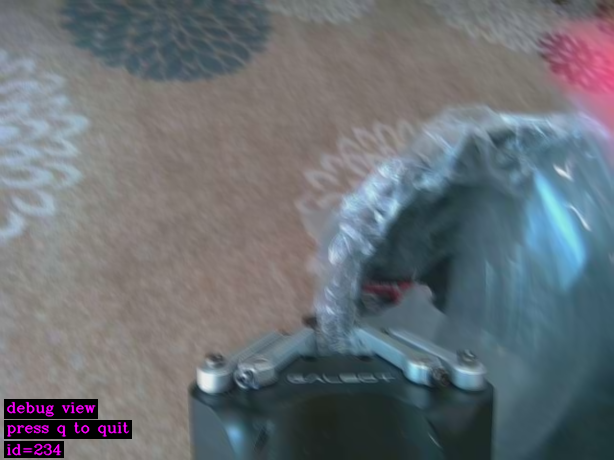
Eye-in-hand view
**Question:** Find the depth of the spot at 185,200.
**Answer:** It's about 0.524 meters away.

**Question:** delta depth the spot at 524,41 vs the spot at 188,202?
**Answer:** The spot at 524,41 sits 0.376 meters further back.

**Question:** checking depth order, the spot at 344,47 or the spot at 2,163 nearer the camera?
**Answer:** Going with the spot at 2,163.

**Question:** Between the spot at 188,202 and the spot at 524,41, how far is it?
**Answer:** About 0.887 meters apart.

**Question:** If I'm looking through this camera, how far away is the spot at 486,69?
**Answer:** Looks like 0.812 meters.

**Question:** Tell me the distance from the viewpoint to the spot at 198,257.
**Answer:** The camera is 0.488 meters from the spot at 198,257.

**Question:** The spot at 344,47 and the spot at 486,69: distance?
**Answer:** It's about 0.319 meters.

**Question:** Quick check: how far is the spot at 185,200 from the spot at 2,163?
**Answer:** Best guess: 0.243 meters.

